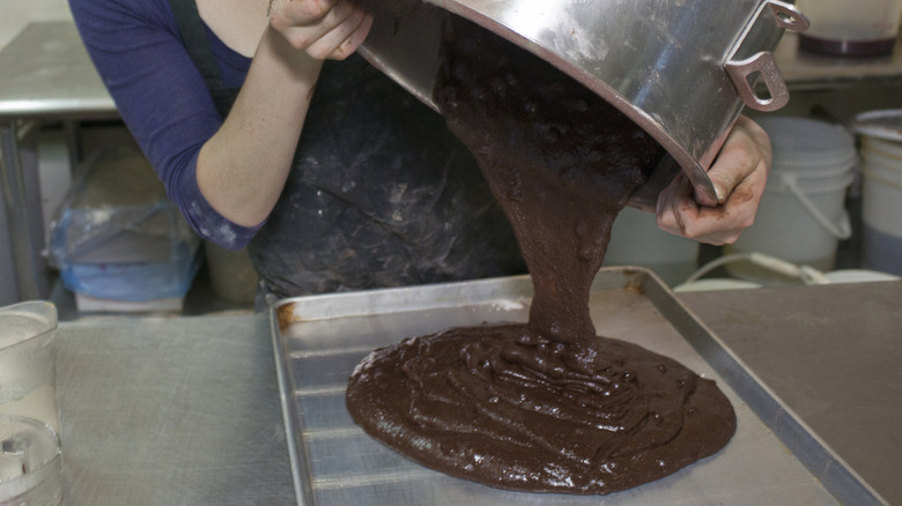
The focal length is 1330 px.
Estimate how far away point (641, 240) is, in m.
2.61
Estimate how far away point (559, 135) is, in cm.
162.9
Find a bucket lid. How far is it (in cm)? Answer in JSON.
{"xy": [808, 142], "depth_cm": 273.0}
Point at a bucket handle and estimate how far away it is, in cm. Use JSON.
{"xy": [817, 213], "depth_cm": 266.1}
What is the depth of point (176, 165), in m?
1.77
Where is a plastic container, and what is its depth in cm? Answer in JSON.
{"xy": [800, 198], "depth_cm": 266.1}
